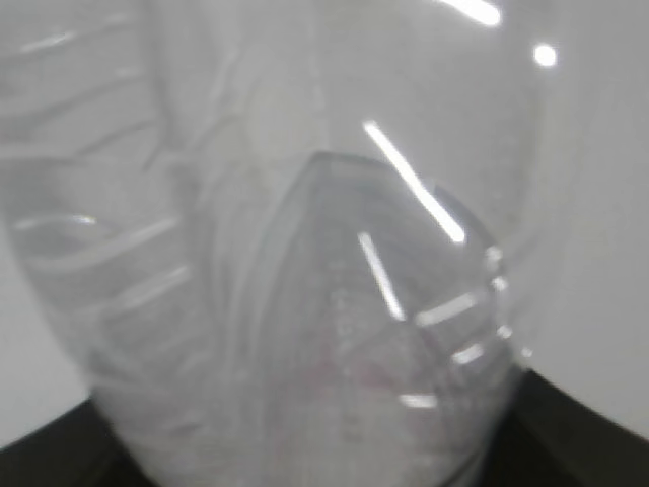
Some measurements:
Tell me how far it is between point (101, 458) and point (1, 309).
[A] 0.07 m
[B] 0.26 m
[C] 0.13 m

B

For this image, determine the depth of point (101, 458).
[A] 0.12 m
[B] 0.03 m
[C] 0.22 m
[D] 0.06 m

D

need distance point (33, 468) to point (544, 392)
[A] 0.04 m
[B] 0.15 m
[C] 0.07 m
[D] 0.30 m

C

